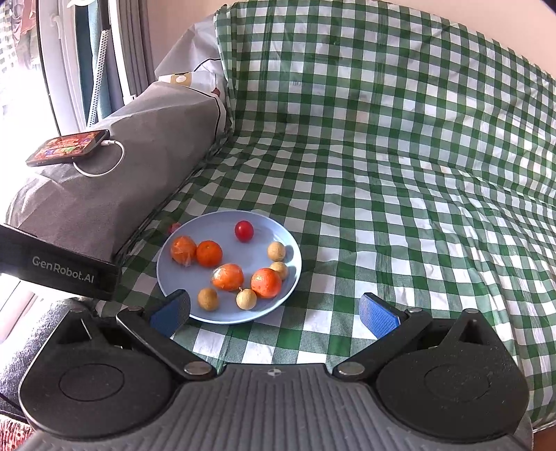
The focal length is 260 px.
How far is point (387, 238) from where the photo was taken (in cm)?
42.0

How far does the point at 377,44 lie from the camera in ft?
1.63

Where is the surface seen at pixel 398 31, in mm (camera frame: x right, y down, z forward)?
(315, -521, 461)

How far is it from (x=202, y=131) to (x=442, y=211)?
554 mm

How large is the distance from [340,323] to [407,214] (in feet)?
0.92

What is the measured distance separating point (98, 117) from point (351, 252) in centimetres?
92.3

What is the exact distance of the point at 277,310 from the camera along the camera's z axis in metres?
0.32

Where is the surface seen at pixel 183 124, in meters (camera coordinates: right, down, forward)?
(-0.188, -0.217, 0.465)

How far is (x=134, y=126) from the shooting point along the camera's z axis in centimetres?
37.1

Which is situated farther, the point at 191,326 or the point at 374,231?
the point at 374,231

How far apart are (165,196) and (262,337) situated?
31.6 centimetres

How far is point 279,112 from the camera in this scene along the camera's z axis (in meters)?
0.65

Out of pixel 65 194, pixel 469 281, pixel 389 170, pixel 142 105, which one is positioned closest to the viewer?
pixel 65 194

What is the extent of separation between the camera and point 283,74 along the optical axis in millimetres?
592

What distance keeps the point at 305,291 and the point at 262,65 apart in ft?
1.93

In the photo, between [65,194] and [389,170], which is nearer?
[65,194]

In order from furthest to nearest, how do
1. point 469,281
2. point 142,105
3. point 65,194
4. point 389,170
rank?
point 389,170
point 142,105
point 469,281
point 65,194

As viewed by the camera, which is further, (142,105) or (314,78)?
(314,78)

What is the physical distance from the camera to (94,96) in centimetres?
56.4

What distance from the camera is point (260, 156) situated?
23.62 inches

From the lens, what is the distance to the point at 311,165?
0.58 m

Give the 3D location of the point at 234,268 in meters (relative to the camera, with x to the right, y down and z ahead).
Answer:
(-0.054, 0.046, 0.328)

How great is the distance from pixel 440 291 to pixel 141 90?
42.03 inches
